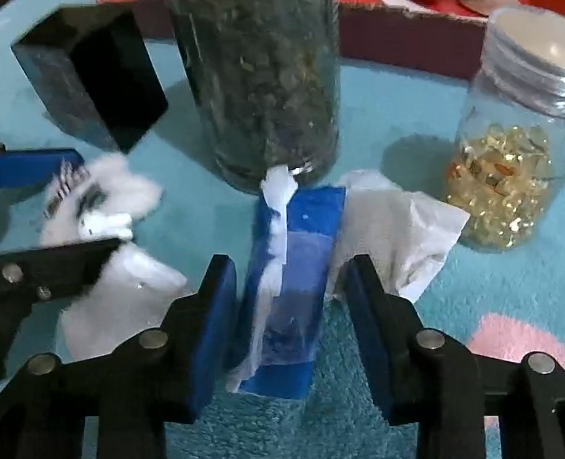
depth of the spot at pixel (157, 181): 6.6 inches
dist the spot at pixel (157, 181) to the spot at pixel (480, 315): 5.7 inches
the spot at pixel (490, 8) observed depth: 8.3 inches
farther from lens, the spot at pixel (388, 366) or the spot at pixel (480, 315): the spot at pixel (480, 315)
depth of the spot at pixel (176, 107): 7.7 inches
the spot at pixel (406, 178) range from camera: 5.9 inches
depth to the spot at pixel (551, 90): 2.8 inches
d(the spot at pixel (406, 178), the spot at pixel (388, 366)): 3.8 inches
